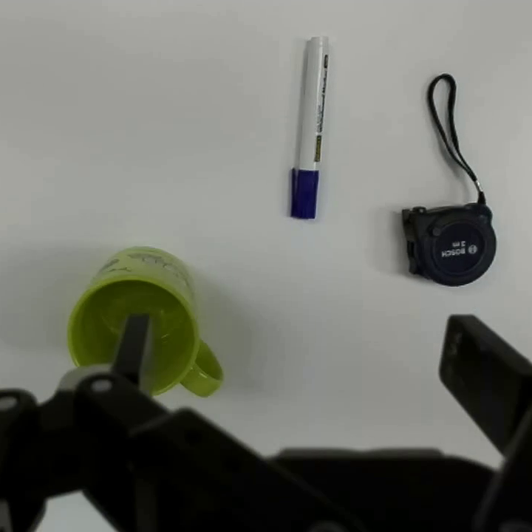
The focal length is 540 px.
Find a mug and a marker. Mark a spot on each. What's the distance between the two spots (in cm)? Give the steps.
Mug: pixel (146, 266), depth ≈ 36.8 cm
Marker: pixel (312, 111), depth ≈ 41.0 cm
Difference in the image plane ≈ 16.9 cm
Depth difference = 41.0 - 36.8 = 4.2 cm
Straight-line distance = sqrt(difference in the image plane^2 + depth difference^2) = sqrt(16.9^2 + 4.2^2) = 17.4 cm
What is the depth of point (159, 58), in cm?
39.8
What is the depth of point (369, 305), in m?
0.45
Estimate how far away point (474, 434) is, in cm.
48.2
